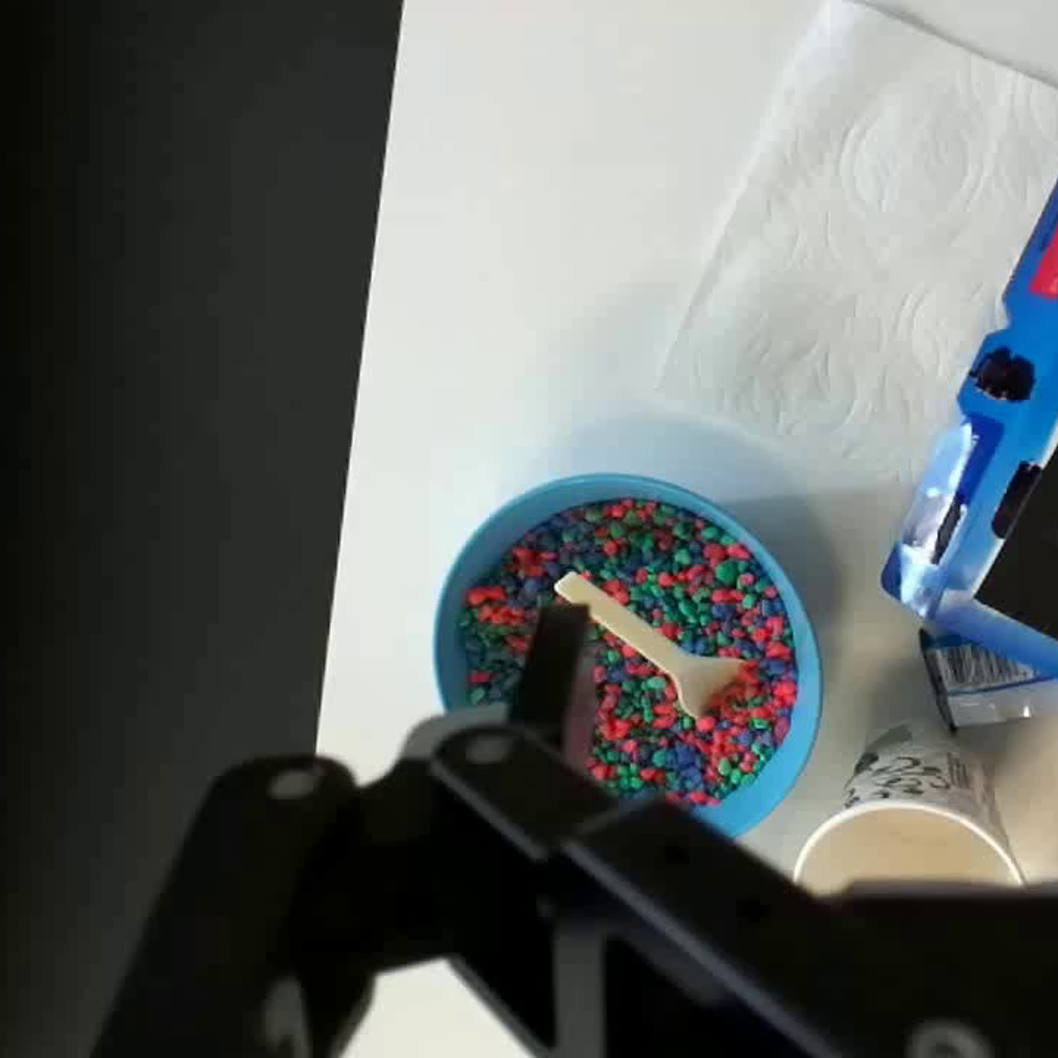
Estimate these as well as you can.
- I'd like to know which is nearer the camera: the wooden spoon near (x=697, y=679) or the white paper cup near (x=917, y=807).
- The white paper cup
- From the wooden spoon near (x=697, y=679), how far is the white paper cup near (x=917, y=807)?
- 11.8 cm
